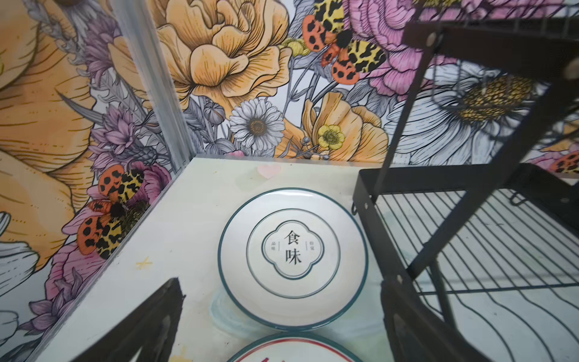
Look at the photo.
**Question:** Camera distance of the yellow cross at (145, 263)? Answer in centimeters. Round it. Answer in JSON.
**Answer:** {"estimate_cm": 29}

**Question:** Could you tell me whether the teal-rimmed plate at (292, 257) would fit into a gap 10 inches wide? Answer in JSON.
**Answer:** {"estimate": true}

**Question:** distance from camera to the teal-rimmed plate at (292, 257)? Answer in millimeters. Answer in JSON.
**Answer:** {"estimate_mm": 281}

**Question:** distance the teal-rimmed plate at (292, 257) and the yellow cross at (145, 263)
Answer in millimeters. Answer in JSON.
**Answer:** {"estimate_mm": 207}

